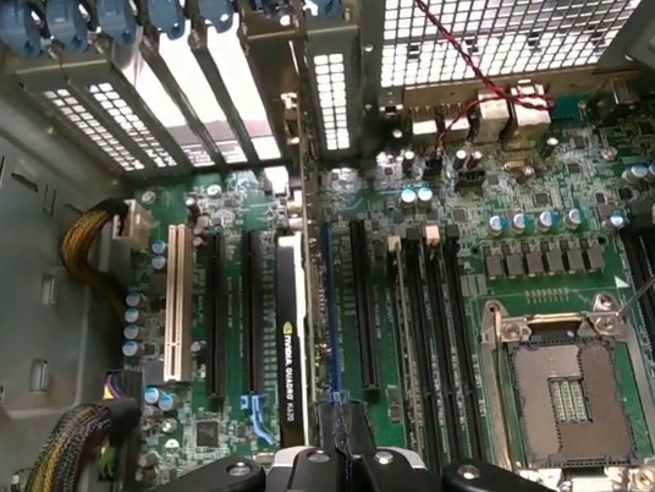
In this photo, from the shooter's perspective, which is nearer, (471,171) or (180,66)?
(180,66)

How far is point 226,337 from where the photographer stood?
0.265 meters

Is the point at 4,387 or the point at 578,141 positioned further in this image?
the point at 578,141

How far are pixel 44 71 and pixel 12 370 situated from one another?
0.410 feet

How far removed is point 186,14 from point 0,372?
161 mm

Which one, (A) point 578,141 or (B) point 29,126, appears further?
(A) point 578,141

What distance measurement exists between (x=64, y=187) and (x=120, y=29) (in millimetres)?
93

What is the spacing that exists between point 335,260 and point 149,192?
12.4 cm

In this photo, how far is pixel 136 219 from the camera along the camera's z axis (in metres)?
0.266

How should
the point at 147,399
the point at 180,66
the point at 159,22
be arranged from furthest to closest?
the point at 147,399 > the point at 180,66 > the point at 159,22

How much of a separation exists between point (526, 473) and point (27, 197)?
264 mm

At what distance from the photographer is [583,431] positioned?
237mm

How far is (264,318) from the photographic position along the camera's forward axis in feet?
0.873

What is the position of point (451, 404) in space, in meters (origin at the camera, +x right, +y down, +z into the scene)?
(0.062, 0.079, 0.244)

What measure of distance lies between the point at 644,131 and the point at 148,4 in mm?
272

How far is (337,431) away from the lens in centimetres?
12.6

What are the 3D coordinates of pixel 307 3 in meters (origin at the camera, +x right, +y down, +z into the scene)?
(-0.008, -0.094, 0.183)

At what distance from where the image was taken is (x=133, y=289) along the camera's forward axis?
0.910 ft

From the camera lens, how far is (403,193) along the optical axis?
0.891ft

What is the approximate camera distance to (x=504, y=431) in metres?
0.240

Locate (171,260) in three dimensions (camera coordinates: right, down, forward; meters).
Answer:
(-0.087, 0.008, 0.265)

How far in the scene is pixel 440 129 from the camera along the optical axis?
278 millimetres

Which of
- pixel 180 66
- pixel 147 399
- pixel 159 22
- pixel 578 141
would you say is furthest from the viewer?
pixel 578 141
